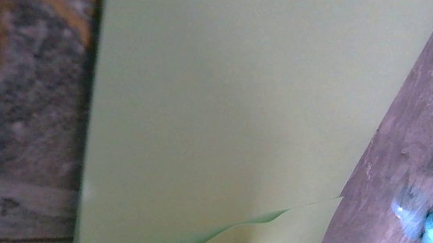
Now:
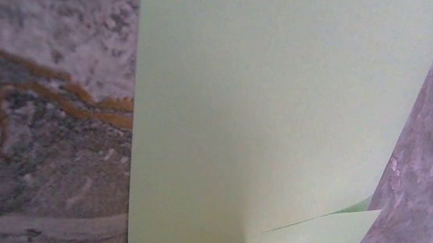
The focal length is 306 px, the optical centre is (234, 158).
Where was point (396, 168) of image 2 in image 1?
[368, 173]
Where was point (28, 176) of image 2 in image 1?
[18, 125]
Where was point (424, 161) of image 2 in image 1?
[389, 169]
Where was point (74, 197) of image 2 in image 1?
[71, 162]
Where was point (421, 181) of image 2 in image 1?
[382, 187]
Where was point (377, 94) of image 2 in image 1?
[374, 96]
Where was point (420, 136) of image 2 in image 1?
[392, 144]
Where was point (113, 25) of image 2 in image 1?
out of view
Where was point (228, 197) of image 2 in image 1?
[230, 183]
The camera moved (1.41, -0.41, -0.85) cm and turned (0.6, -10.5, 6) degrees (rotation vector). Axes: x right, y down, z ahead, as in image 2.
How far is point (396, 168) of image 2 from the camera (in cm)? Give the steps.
In image 1: (368, 173)
Lens distortion: small
Corrected for the turn = (368, 173) rotated by (-0.6, 10.5, -6) degrees = (443, 159)
Shift in x = 443 - 396 = 47 px
Pixels from centre = 443 - 234 = 209 px
Depth = (focal length * move right - pixels from centre * move ahead) / shift = (306 * 1.41 - 209 * (-0.85)) / 47 = (431.46 - (-177.65)) / 47 = 609.11 / 47 = 13.0 cm
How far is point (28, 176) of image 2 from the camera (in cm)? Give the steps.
In image 1: (18, 125)
Lens distortion: small
Corrected for the turn = (18, 125) rotated by (-0.6, 10.5, -6) degrees = (91, 149)
Shift in x = 91 - 28 = 63 px
Pixels from centre = 91 - 234 = -143 px
Depth = (focal length * move right - pixels from centre * move ahead) / shift = (306 * 1.41 - (-143) * (-0.85)) / 63 = (431.46 - 121.55) / 63 = 309.91 / 63 = 4.9 cm
